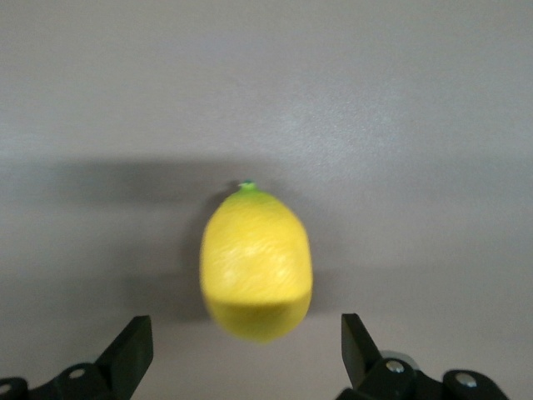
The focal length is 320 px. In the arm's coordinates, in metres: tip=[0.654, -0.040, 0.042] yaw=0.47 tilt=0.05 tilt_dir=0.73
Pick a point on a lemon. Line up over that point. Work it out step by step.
Lemon: pixel (256, 274)
Spot straight below the gripper: (247, 318)
Offset right in the image ≈ 0.004 m
Offset up in the image ≈ 0.027 m
Image right, in the arm's axes = (cos(yaw), sin(yaw)) = (cos(0.47), sin(0.47)) = (0.892, 0.453)
Image up, in the arm's axes = (-sin(yaw), cos(yaw)) = (-0.453, 0.892)
Move = offset right × image right + offset up × image up = 0.004 × (0.892, 0.453) + 0.027 × (-0.453, 0.892) = (-0.009, 0.026) m
New position = tip + move = (0.654, -0.040) + (-0.009, 0.026) = (0.645, -0.014) m
Length of the move = √((-0.009)² + 0.026²) = 0.028 m
Lined up already (within 0.02 m)? 0.028 ≥ 0.02, so no
